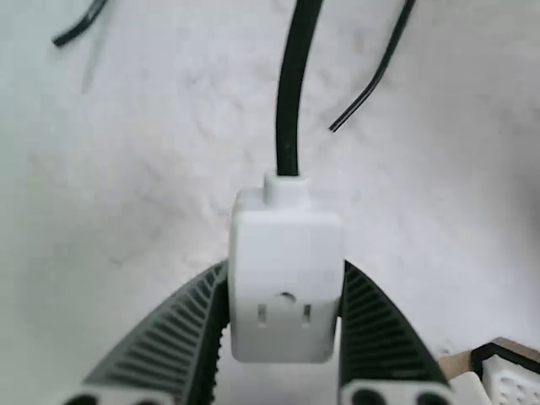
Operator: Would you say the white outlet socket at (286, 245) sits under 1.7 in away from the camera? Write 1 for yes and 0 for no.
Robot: 0
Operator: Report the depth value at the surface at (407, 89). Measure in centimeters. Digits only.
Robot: 19.3
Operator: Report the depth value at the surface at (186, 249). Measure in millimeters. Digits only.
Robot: 235
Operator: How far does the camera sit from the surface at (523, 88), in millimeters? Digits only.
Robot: 190
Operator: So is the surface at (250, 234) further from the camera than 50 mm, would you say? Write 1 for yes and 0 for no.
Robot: 1
